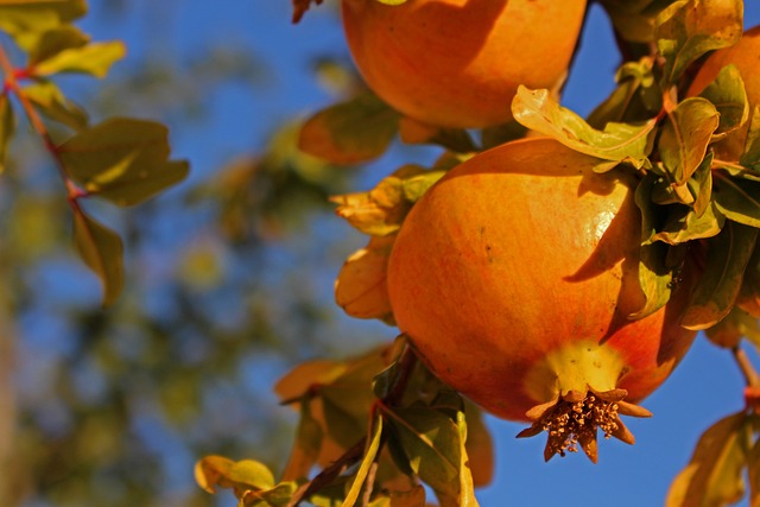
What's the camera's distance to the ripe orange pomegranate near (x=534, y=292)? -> 37.6 centimetres
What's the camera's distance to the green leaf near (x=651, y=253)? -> 38.3 centimetres
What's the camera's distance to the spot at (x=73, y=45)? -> 51.3 centimetres
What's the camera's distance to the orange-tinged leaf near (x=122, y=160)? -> 51.2 centimetres
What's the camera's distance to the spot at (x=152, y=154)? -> 51.1 centimetres
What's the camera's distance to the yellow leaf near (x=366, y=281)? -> 43.6 centimetres
